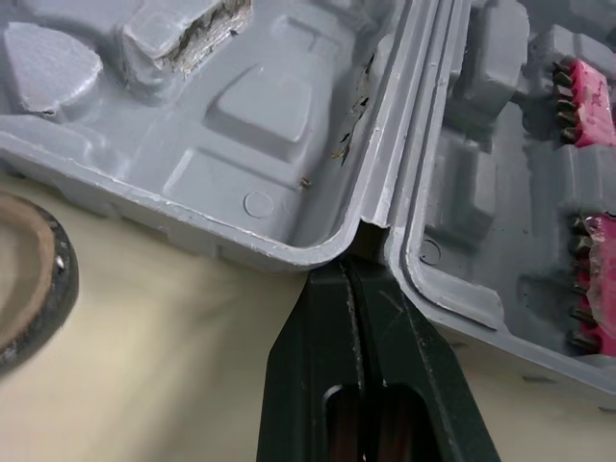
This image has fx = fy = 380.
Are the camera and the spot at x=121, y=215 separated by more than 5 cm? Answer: yes
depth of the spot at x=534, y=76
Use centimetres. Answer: about 15.6 cm
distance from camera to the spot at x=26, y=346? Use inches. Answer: about 2.8 in
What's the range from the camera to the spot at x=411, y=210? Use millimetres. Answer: about 86 mm
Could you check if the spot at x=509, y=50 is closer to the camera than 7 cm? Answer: no
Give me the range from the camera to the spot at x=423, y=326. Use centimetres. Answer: about 6.5 cm
